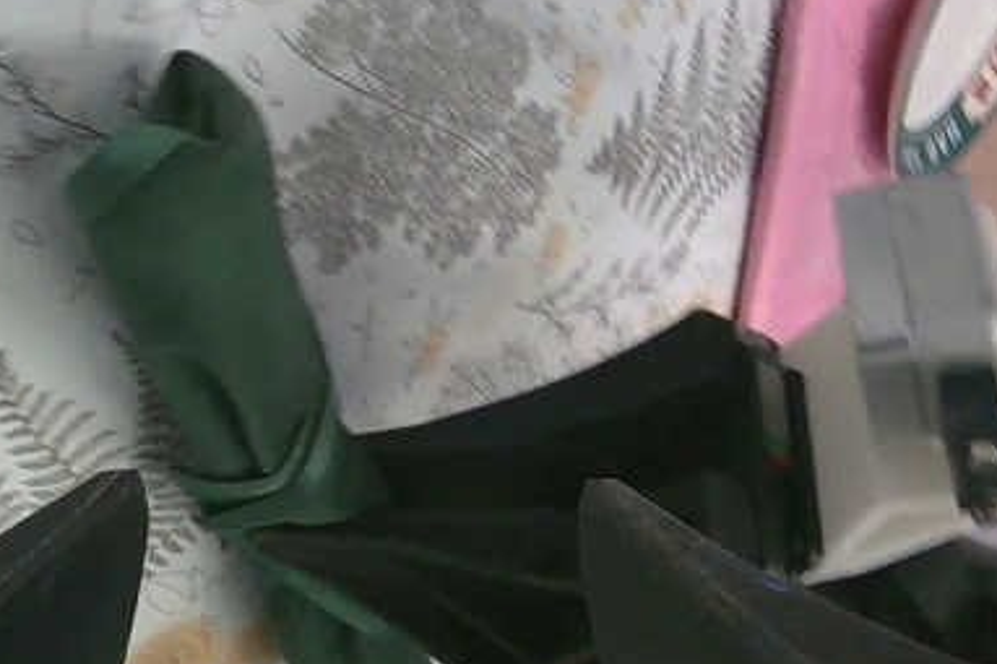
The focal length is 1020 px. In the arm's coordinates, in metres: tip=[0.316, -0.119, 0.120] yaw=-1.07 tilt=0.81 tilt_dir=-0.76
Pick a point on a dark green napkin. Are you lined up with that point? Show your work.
Dark green napkin: at (175, 204)
Going straight down, the gripper lands at: (10, 244)
Offset right in the picture ≈ 0.014 m
Offset up in the picture ≈ 0.020 m
Picture right, in the arm's axes = (cos(yaw), sin(yaw)) = (cos(-1.07), sin(-1.07)) = (0.480, -0.877)
Picture up, in the arm's axes = (-sin(yaw), cos(yaw)) = (0.877, 0.480)
Move = offset right · picture right + offset up · picture up = 0.014 · (0.480, -0.877) + 0.020 · (0.877, 0.480) = (0.024, -0.003) m
New position = tip + move = (0.316, -0.119) + (0.024, -0.003) = (0.340, -0.122) m
Length of the move = √(0.024² + (-0.003)²) = 0.024 m
Lined up (within 0.02 m)? 0.024 ≥ 0.02, so no
